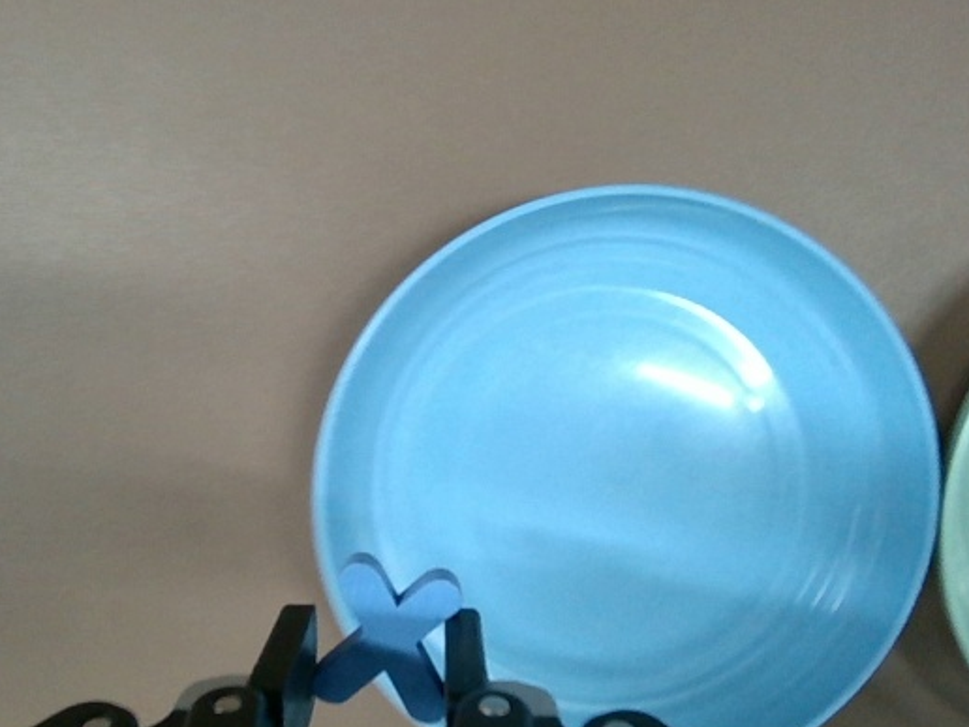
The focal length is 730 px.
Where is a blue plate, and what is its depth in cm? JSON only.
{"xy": [633, 410], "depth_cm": 24.9}
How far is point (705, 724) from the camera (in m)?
0.248
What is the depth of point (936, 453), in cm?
22.1
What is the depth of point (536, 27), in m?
0.241
